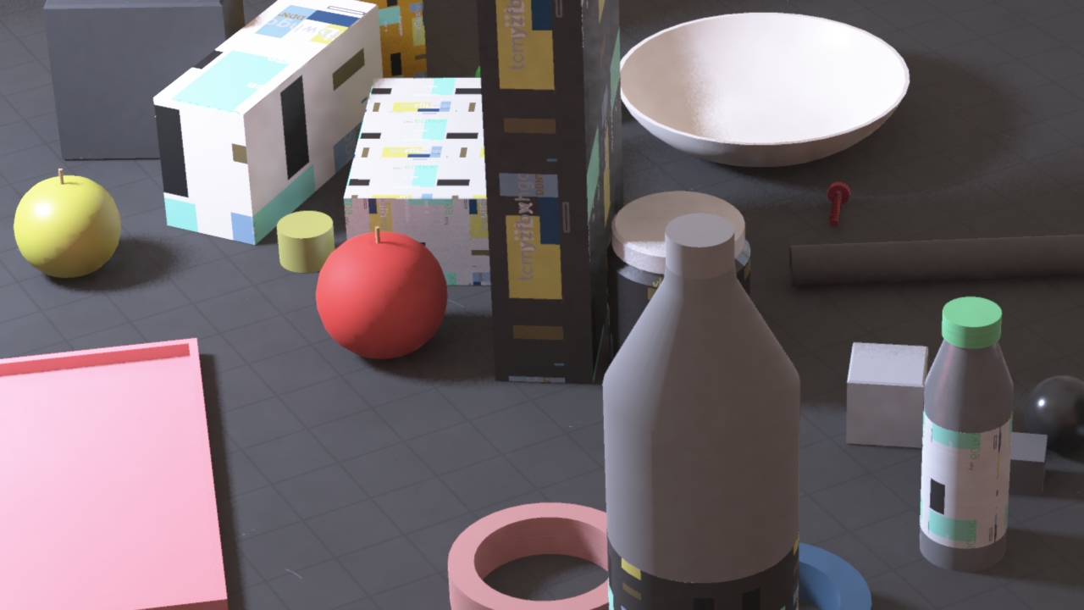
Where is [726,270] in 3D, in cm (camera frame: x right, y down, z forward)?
(8.0, -1.5, 136.3)

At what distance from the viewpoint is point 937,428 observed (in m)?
1.634

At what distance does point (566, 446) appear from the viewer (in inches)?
70.37

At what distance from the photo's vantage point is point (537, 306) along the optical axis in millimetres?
1820

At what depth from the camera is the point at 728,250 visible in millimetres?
1360

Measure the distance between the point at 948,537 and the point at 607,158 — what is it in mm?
354

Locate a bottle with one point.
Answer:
(702, 442)

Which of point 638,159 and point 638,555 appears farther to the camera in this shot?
point 638,159

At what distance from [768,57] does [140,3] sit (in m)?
0.433

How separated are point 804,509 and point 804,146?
0.354 meters

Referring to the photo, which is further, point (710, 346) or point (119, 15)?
point (119, 15)

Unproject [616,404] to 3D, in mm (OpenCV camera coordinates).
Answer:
(33, 44, 1388)

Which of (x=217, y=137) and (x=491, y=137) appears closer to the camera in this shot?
(x=491, y=137)

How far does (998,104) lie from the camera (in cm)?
213.0

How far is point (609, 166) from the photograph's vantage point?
1.899 metres

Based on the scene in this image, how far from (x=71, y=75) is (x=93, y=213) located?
165 millimetres

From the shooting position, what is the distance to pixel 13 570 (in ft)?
5.566

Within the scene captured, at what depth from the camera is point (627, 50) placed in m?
2.220
